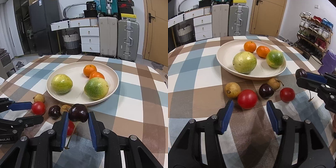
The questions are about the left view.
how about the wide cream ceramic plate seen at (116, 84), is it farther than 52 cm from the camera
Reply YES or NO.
NO
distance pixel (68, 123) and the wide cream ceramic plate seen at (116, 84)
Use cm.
15.7
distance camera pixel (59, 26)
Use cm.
142.9
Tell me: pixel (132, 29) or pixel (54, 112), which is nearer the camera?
pixel (54, 112)
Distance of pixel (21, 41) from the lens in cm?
211.5
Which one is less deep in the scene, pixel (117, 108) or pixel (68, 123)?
pixel (68, 123)
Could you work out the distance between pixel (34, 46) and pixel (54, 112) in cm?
256.2
